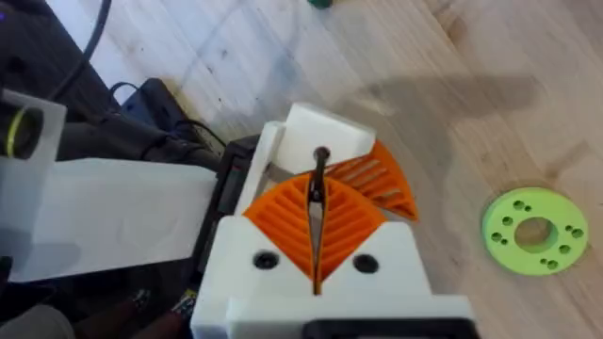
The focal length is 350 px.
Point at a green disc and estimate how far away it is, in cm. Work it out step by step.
Location: (545, 258)
Opposite edges: (535, 187), (535, 275)
Size in pixels = 275 − 187 = 88 px
Real size ≈ 8.8 cm
Depth = focal length × real size / size in pixels = 350 × 8.8 / 88 = 35.0 cm
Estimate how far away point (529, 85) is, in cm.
32.5
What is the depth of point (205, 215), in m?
0.209
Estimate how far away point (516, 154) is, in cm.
33.9
